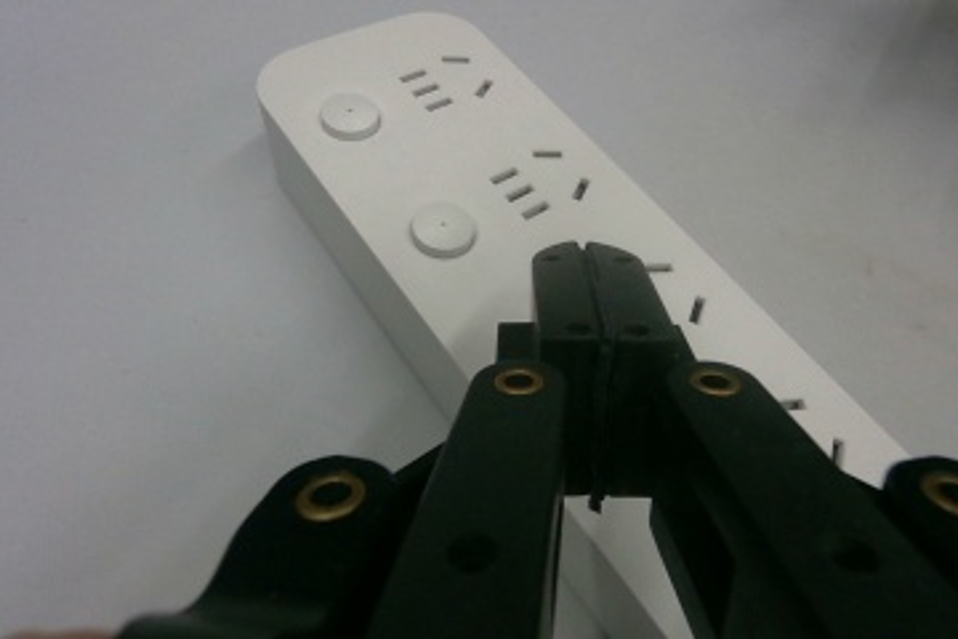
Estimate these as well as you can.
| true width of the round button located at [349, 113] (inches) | 0.6 |
